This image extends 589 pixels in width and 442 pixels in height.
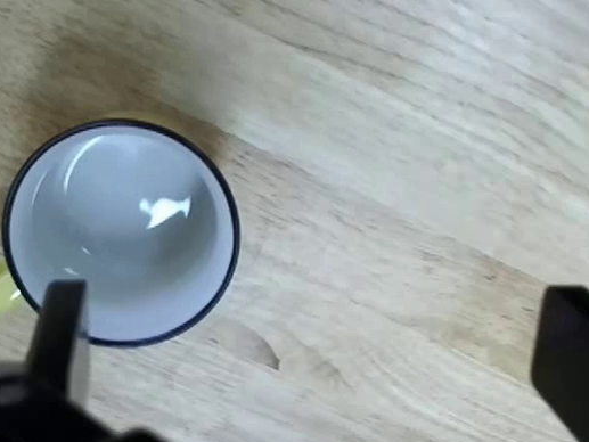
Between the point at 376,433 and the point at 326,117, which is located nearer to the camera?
the point at 326,117

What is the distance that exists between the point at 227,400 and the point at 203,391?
14 millimetres

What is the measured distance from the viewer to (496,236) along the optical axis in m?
0.44

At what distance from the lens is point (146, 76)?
1.317ft

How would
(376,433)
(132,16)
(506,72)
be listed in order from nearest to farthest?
(132,16) → (506,72) → (376,433)

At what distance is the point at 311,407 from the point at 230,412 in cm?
4.3

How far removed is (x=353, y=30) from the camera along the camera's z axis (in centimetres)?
40.9

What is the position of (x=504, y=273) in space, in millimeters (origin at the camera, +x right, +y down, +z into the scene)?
(105, 27, 449)

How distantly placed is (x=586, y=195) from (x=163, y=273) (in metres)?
0.21

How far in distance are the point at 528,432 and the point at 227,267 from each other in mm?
220

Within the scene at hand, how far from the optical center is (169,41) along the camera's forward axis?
39.9 centimetres

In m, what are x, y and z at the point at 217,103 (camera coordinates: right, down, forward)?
(-0.038, -0.058, 0.409)

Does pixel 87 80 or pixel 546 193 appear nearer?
pixel 87 80

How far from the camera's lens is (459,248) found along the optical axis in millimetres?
443

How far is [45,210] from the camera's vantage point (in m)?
0.37

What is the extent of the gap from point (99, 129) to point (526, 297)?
0.795 ft

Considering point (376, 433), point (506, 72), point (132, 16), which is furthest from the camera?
point (376, 433)

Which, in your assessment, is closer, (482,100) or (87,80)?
(87,80)

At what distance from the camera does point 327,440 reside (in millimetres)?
461

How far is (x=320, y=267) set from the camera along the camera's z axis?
436 mm

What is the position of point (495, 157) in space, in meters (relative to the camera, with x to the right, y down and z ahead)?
(0.097, -0.031, 0.434)

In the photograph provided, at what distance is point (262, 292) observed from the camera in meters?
0.43

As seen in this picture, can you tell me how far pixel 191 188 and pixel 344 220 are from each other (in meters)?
0.08
